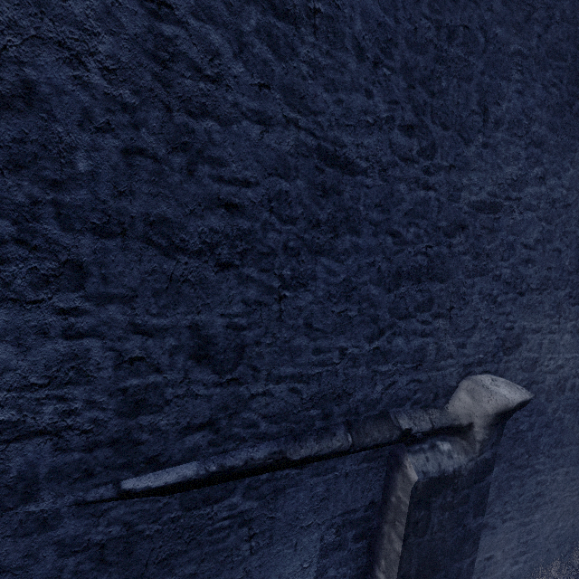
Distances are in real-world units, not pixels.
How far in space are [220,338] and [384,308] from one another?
1476 mm

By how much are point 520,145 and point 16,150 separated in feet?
13.3

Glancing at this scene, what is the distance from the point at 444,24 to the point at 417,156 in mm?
1081

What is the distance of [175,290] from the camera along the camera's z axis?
1725mm

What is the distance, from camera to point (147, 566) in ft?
6.22

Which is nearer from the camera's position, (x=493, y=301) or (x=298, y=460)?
(x=298, y=460)

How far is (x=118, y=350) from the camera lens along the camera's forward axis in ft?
5.33

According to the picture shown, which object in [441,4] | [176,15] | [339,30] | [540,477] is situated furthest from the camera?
[540,477]

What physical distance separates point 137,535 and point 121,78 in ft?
8.72

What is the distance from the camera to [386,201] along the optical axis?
2414 millimetres

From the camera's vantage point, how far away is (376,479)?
113 inches

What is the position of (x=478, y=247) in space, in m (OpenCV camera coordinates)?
(1.91, -0.43, 2.93)

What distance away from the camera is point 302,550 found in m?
2.54

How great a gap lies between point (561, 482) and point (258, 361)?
521 centimetres

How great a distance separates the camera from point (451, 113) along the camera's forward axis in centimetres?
259

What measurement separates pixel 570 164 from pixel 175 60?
13.8 feet

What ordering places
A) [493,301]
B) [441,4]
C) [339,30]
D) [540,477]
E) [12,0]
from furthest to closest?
[540,477], [493,301], [441,4], [339,30], [12,0]

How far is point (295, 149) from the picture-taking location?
1.96 metres

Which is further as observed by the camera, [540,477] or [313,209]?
[540,477]

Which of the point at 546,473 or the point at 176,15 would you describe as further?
the point at 546,473

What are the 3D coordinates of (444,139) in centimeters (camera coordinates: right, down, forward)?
(139, -134, 260)

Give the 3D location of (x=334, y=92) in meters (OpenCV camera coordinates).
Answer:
(0.32, -1.39, 2.04)

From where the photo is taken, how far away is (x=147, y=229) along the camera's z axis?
5.30 feet
